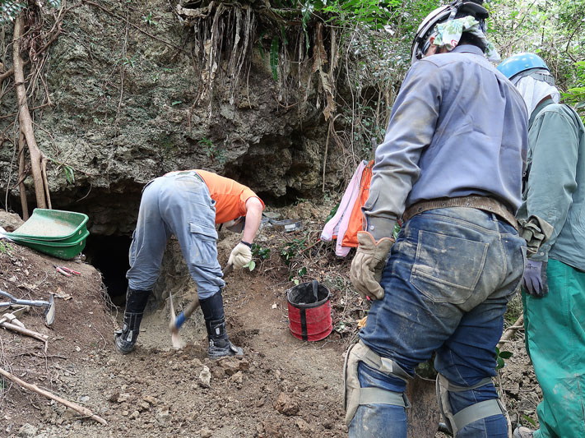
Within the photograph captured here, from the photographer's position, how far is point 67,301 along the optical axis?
337cm

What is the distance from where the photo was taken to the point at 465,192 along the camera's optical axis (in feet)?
5.03

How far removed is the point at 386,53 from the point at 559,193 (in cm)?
323

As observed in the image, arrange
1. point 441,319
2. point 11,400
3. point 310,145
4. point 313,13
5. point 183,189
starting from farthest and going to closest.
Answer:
point 310,145 → point 313,13 → point 183,189 → point 11,400 → point 441,319

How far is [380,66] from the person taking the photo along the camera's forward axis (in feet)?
15.4

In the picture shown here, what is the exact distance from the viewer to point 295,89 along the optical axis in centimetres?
513

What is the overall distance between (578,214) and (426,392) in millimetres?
1156

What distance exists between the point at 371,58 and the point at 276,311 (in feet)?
10.6

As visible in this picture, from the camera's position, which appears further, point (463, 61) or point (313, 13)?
point (313, 13)

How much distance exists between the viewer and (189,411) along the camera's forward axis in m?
2.49

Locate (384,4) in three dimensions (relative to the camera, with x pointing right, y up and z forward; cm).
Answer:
(108, 252, 490)

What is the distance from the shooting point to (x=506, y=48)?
6758 millimetres

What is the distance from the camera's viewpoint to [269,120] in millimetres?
5167

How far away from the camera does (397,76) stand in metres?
4.71

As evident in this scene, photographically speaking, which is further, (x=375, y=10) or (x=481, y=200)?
(x=375, y=10)

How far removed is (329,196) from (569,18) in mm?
4694

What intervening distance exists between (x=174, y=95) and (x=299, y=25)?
1.67 m

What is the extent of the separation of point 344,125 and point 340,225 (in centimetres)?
191

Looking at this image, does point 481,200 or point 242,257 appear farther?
point 242,257

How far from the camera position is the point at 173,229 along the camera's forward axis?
9.80 ft

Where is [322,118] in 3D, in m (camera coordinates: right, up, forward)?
(0.41, 1.37, 5.67)

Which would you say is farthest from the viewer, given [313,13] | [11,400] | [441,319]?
[313,13]

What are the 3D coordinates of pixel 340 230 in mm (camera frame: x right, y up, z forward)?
(506, -122, 4432)
